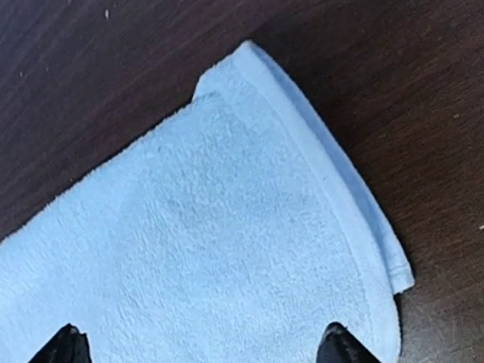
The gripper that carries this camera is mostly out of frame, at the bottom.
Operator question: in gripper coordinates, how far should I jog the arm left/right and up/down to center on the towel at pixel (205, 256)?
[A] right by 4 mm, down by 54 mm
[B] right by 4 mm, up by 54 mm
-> A
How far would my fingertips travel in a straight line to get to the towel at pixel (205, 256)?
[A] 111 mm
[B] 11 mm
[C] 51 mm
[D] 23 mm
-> A
